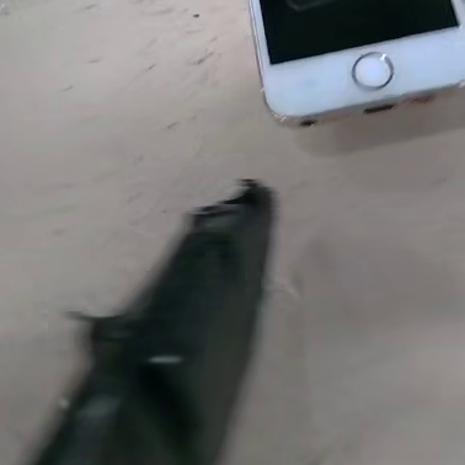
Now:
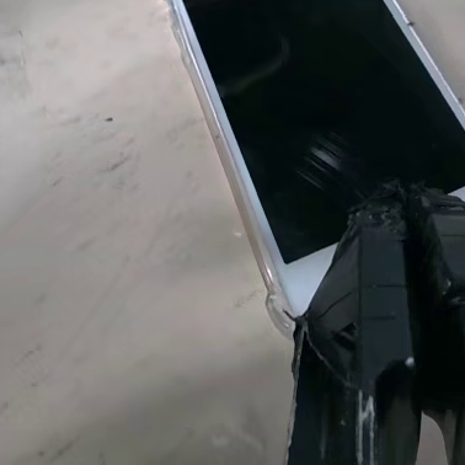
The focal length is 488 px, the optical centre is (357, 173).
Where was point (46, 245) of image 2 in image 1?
[141, 117]
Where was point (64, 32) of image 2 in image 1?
out of view
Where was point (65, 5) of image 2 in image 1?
out of view
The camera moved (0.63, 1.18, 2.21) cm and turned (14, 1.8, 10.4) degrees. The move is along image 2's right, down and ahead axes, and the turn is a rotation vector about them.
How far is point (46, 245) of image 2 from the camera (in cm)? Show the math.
Same point in image 1: (141, 117)
Lens distortion: too large to triangulate
Estimated depth ≈ 10.3 cm
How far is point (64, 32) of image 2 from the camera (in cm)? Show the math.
Same point in image 1: out of view, so can't triangulate
Estimated depth ≈ 12.7 cm
